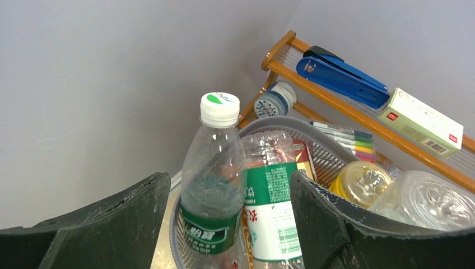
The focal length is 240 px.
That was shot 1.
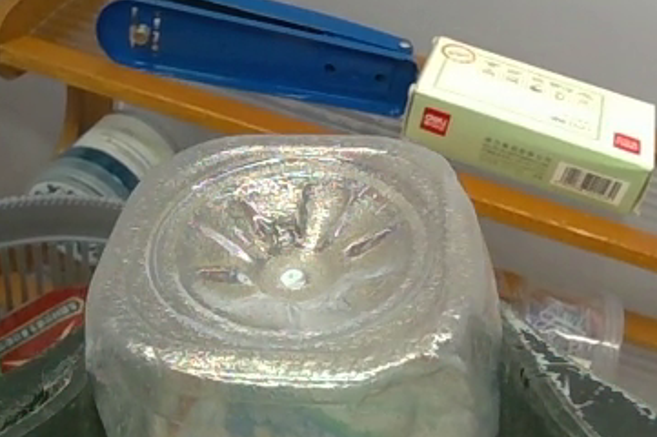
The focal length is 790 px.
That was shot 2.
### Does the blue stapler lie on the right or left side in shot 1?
right

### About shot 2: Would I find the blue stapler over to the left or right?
left

